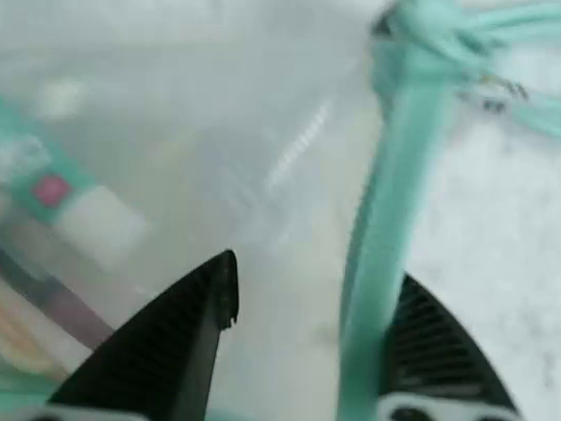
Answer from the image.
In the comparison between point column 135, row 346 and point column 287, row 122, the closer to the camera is point column 135, row 346.
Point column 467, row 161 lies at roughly 5.8 in from the camera.
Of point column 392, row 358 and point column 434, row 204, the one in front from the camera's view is point column 392, row 358.
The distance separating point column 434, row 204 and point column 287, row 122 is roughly 2.1 in.
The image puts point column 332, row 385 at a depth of 6.5 in.
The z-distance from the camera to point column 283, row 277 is 6.3 in.
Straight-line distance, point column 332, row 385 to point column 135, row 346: 3.5 in.
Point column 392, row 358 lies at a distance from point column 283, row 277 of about 2.7 in.
